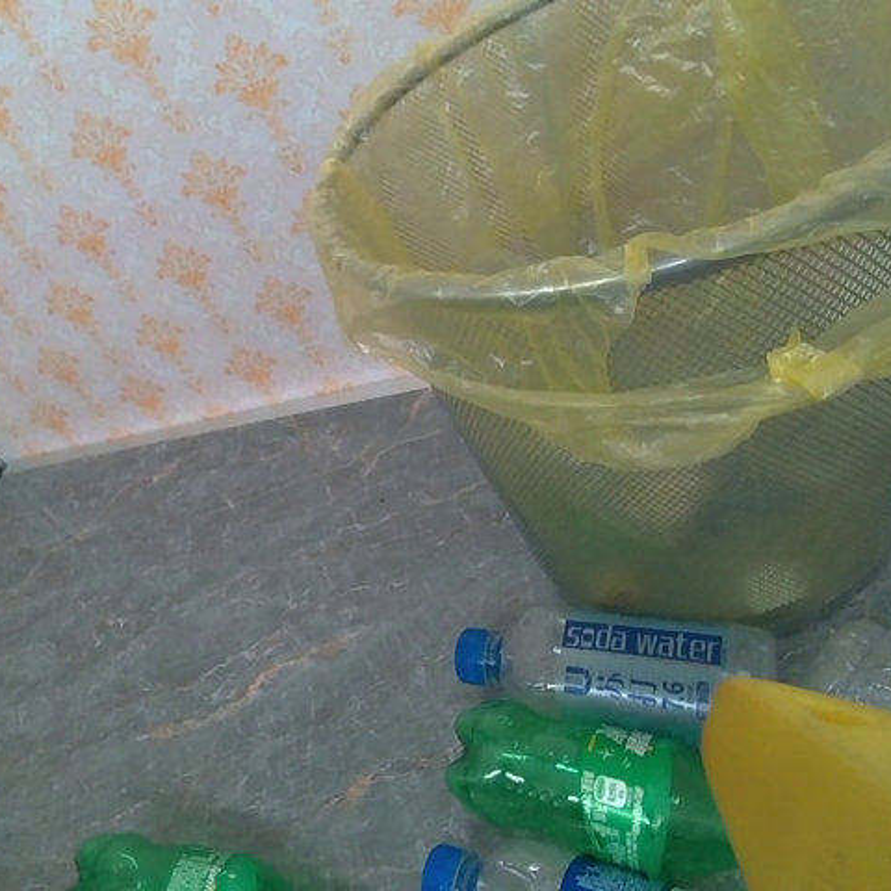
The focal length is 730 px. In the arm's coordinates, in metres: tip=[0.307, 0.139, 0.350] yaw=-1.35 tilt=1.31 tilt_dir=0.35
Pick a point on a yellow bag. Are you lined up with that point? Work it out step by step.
Yellow bag: at (555, 279)
Going straight down, the gripper lands: below the image
Error right in the image: about 0.047 m
Error up in the image: about 0.147 m
Image right, in the arm's axes = (cos(yaw), sin(yaw)) = (cos(-1.35), sin(-1.35)) = (0.219, -0.976)
Image up, in the arm's axes = (-sin(yaw), cos(yaw)) = (0.976, 0.219)
Move = error right * image right + error up * image up = 0.047 * (0.219, -0.976) + 0.147 * (0.976, 0.219) = (0.154, -0.014) m
New position = tip + move = (0.307, 0.139) + (0.154, -0.014) = (0.461, 0.125) m
Distance to move = sqrt(0.154^2 + (-0.014)^2) = 0.155 m
Lined up (within 0.02 m)? 0.155 >= 0.02, so no
